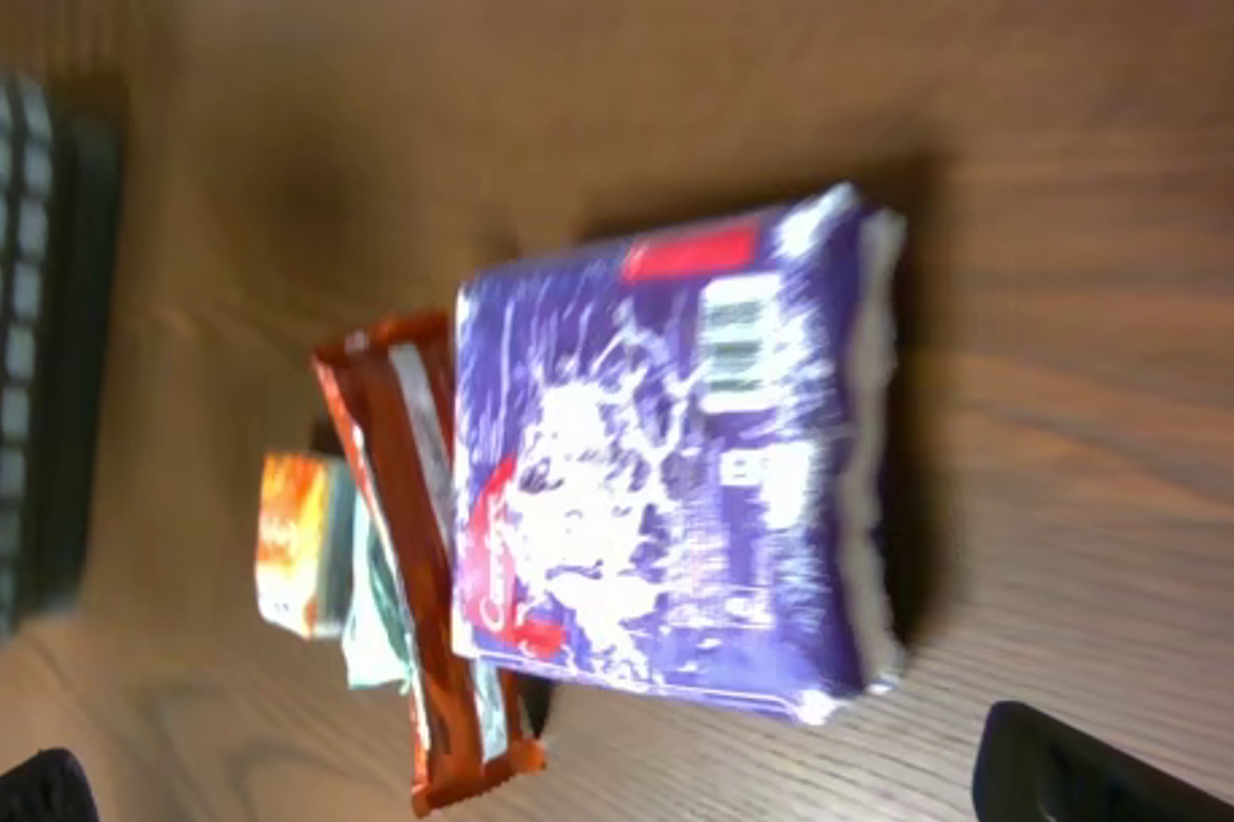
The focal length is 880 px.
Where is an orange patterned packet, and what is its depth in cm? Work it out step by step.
Location: (383, 373)
Edge pixels: (378, 324), (480, 793)
Apparent size = √((480 − 378)² + (793 − 324)²) = 480 px
Physical size ≈ 16.7 cm
Depth = focal length × physical size / apparent size = 880 × 16.7 / 480 = 30.6 cm
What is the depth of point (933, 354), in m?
0.239
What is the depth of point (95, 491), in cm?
56.2
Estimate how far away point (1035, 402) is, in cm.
22.3
